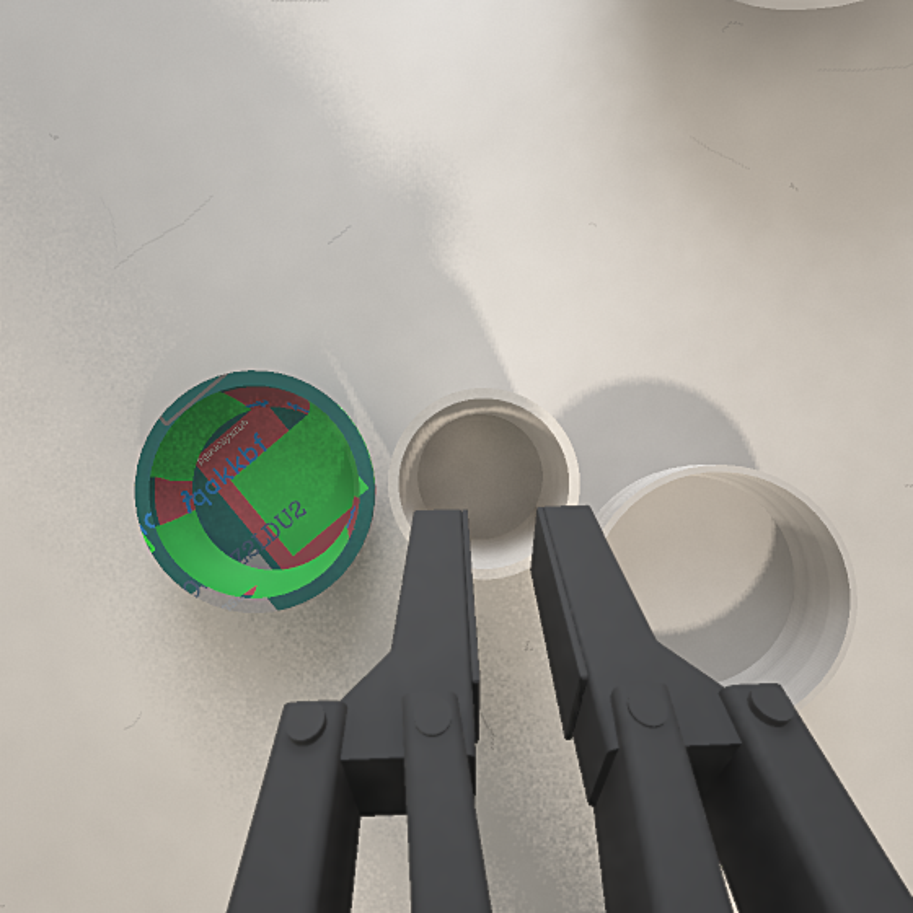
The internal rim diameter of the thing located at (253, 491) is 6.3 centimetres.
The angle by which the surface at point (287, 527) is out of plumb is 90°.
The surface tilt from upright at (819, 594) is 5°.
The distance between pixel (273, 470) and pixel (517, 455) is 7.9 centimetres.
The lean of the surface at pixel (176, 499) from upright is 25°.
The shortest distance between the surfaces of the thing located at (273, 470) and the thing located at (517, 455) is 0.9 centimetres.
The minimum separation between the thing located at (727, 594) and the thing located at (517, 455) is 1.3 centimetres.
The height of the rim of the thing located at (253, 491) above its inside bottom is 1.4 centimetres.
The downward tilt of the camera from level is 88°.
